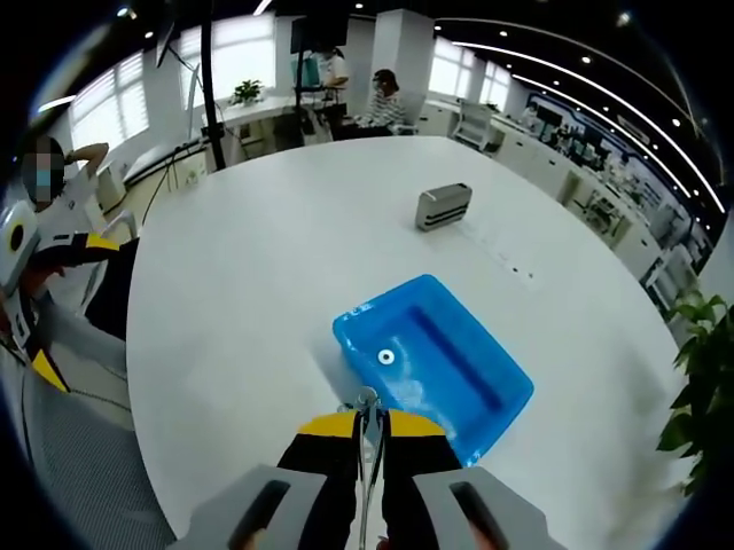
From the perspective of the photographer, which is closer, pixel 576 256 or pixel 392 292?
pixel 392 292

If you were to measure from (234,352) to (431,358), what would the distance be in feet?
0.693

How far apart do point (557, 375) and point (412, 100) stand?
221.4cm

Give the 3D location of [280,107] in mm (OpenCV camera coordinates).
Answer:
(-701, -1466, 1390)

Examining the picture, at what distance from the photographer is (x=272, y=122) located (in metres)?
1.894

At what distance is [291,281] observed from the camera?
0.968 ft

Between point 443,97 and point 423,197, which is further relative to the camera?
point 443,97

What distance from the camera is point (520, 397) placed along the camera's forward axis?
174 mm

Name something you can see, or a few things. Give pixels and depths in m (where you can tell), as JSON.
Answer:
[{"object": "thin metal tweezers", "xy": [367, 418]}, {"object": "blue rectangular plastic container", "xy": [459, 379], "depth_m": 0.228}, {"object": "potted green plant", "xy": [700, 379]}]

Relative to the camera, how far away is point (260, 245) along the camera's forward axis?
33.2cm

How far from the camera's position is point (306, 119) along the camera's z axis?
1683mm

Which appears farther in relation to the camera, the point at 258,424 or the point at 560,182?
the point at 560,182

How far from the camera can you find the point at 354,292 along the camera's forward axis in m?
0.292

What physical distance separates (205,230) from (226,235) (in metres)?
0.057

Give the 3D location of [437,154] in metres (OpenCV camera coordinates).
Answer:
(0.222, -0.458, 0.679)

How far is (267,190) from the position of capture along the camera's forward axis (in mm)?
440

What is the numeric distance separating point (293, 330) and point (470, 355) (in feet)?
0.623

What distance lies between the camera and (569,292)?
333 mm
